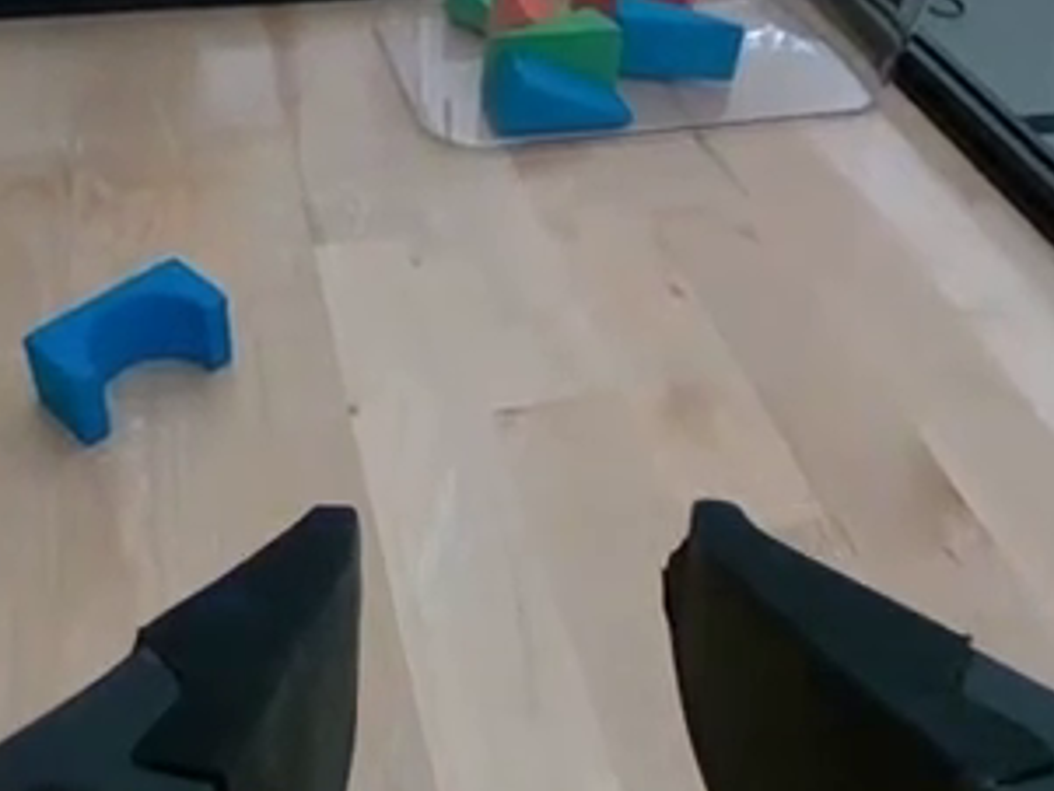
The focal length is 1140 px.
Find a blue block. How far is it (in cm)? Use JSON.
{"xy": [152, 316], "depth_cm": 37.9}
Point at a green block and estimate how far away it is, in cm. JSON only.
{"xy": [572, 43], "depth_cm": 51.8}
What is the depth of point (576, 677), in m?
0.31
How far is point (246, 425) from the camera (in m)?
0.37
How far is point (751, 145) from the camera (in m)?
0.51
